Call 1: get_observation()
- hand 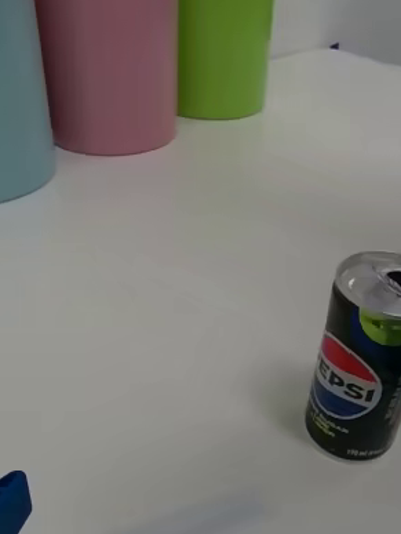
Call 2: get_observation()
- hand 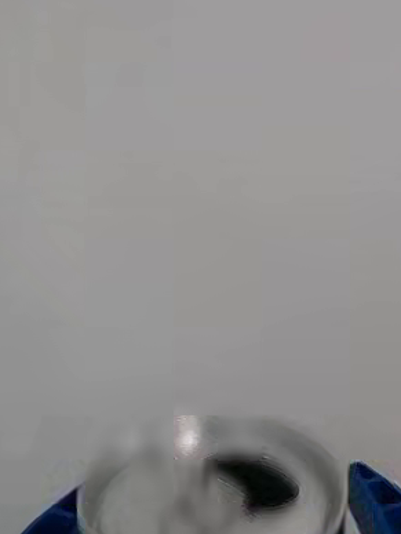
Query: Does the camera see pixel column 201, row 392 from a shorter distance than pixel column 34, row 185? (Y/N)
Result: N
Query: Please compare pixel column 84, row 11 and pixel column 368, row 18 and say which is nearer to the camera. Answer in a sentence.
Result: Comparing pixel column 84, row 11 with pixel column 368, row 18, the nearer to the camera is pixel column 84, row 11.
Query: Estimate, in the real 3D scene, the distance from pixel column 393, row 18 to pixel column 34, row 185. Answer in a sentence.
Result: Between pixel column 393, row 18 and pixel column 34, row 185, the distance is 135 mm.
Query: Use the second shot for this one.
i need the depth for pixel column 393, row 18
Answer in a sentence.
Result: From the lens, pixel column 393, row 18 is about 194 mm away.
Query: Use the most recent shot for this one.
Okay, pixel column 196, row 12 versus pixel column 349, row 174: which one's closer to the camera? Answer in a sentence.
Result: From the camera's viewpoint, the closer of pixel column 196, row 12 and pixel column 349, row 174 is pixel column 196, row 12.
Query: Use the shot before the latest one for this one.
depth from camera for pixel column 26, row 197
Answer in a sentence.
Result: The depth of pixel column 26, row 197 is 522 mm.
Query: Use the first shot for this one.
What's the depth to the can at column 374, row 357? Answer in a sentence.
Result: The image puts the can at column 374, row 357 at a depth of 238 mm.
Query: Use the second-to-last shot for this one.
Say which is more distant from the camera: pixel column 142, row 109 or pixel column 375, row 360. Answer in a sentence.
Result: Of the two, pixel column 142, row 109 and pixel column 375, row 360, the farther is pixel column 142, row 109.
